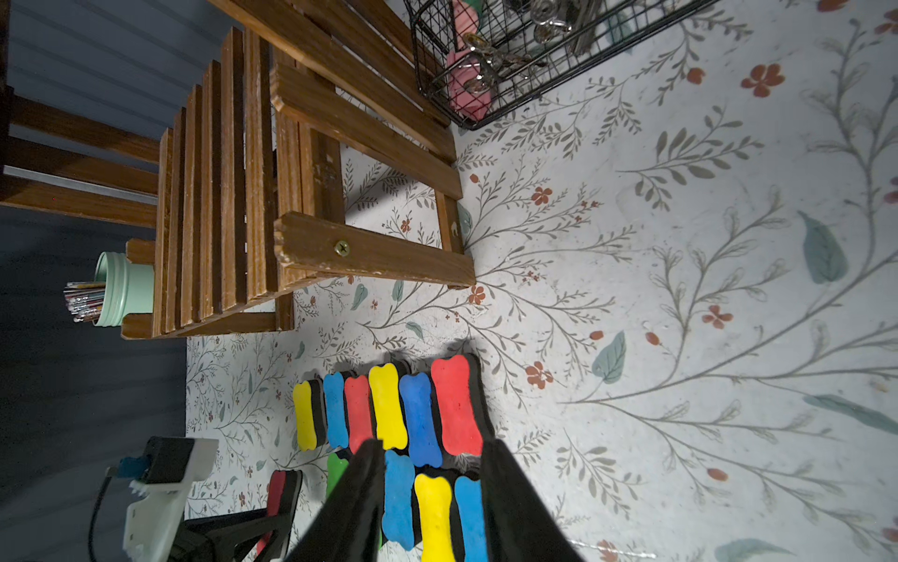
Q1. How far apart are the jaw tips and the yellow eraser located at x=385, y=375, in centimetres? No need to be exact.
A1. 22

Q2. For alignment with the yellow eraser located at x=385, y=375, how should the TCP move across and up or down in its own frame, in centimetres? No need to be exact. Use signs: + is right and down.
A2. -5, 13

